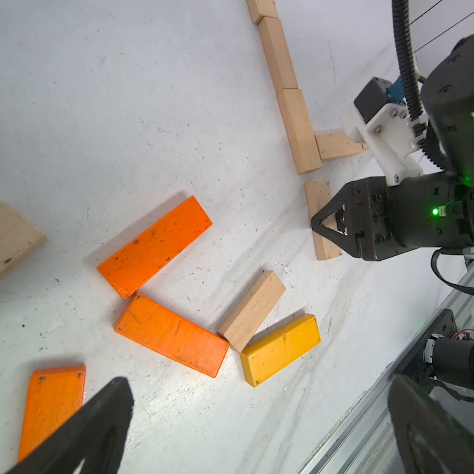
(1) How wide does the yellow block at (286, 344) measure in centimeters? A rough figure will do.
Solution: 3 centimeters
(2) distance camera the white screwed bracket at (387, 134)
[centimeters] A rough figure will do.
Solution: 24 centimeters
